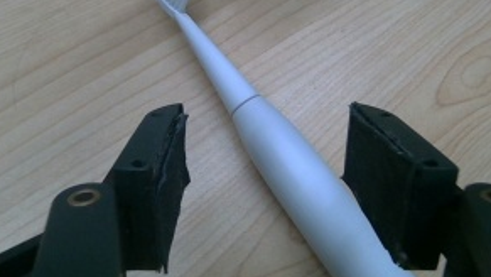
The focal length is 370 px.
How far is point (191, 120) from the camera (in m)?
0.169
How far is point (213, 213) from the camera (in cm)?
15.3
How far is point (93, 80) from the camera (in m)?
0.174
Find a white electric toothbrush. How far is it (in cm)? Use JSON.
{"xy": [292, 188], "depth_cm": 14.2}
